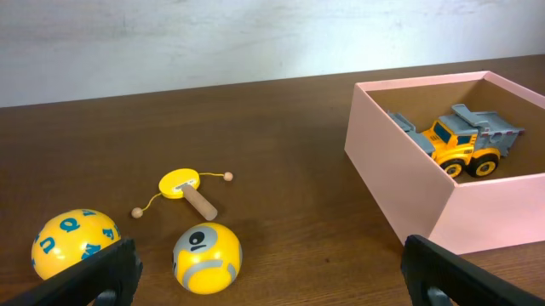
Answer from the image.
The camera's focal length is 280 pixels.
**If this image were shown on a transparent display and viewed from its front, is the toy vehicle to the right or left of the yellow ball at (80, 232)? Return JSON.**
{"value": "right"}

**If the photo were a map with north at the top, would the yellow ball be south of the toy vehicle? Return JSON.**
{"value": "yes"}

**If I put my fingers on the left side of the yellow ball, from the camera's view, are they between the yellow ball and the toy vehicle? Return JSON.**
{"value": "no"}

